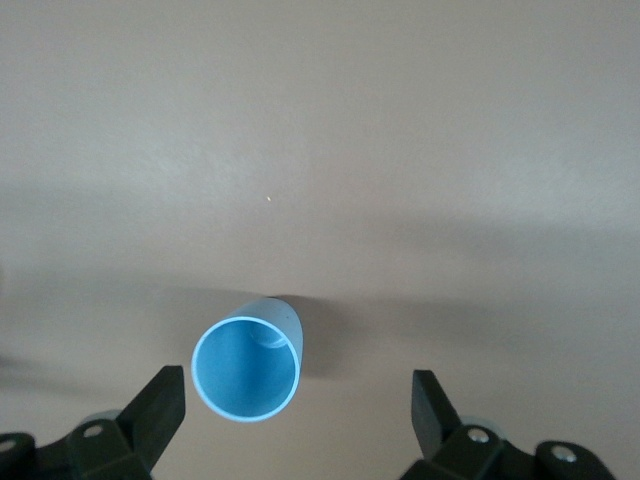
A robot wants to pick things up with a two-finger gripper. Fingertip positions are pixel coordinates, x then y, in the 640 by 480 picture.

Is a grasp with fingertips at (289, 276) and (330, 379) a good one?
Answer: No

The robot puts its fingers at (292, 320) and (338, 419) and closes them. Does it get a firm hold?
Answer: No

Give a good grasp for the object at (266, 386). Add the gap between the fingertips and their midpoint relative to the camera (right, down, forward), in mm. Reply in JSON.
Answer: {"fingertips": [[203, 328], [302, 381]], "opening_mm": 90, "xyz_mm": [-56, 89, 309]}

